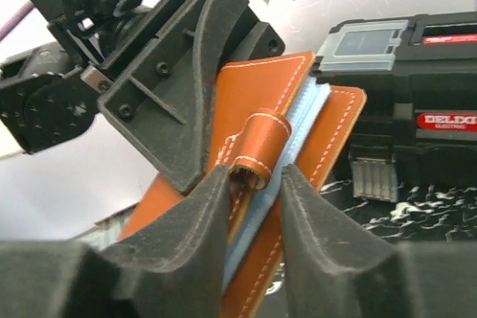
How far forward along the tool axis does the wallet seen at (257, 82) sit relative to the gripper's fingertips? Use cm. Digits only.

4.6

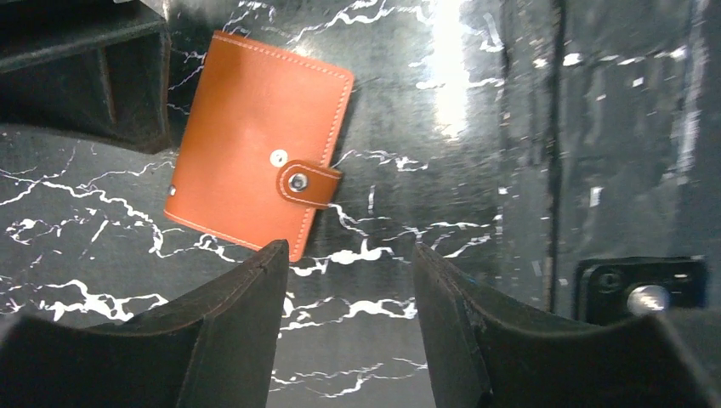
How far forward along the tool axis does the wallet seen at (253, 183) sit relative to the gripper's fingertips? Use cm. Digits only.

5.3

